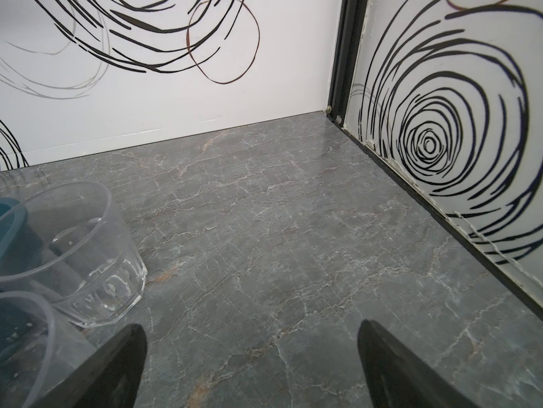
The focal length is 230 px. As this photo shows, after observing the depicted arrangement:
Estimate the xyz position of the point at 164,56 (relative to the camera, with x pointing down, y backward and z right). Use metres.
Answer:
(-0.231, -0.365, -0.181)

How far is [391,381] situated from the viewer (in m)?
0.079

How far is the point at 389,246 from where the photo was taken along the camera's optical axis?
0.236 m

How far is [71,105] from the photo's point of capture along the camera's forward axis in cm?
36.5

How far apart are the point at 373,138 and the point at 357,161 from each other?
0.412ft

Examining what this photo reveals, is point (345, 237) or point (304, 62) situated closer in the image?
point (345, 237)

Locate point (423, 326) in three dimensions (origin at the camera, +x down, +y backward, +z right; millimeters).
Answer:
(86, -185, 113)

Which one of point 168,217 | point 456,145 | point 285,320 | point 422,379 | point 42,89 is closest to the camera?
point 422,379

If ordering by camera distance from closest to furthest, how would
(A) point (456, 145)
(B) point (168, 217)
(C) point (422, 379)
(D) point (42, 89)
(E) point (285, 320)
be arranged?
(C) point (422, 379)
(E) point (285, 320)
(B) point (168, 217)
(A) point (456, 145)
(D) point (42, 89)

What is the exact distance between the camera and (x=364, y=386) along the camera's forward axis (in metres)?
0.158

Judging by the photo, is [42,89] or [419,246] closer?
[419,246]

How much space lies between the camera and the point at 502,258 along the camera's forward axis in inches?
10.42

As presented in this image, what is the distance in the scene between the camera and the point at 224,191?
0.300 m

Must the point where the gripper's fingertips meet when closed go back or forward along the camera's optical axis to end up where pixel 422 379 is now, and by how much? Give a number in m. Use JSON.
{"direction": "back", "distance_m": 0.027}

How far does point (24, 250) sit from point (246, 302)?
17.9 centimetres

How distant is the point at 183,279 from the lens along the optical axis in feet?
0.694

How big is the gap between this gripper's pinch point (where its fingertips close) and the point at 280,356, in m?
0.094

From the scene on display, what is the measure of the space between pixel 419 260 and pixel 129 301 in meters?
0.265

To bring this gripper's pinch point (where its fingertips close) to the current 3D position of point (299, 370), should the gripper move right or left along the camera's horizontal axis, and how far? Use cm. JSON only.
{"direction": "right", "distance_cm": 2.9}

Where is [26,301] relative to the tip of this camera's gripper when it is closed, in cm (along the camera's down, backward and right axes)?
(-0.1, -1.6, -12.1)

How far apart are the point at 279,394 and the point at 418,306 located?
0.415 feet

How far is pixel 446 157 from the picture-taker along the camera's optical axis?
1.007 feet

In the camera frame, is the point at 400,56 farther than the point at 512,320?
Yes

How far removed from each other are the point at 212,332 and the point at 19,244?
160 mm

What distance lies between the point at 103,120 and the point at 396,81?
498 mm

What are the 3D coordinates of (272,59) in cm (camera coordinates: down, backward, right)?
(-24.5, -41.5, -0.1)

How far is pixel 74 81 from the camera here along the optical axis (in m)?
0.349
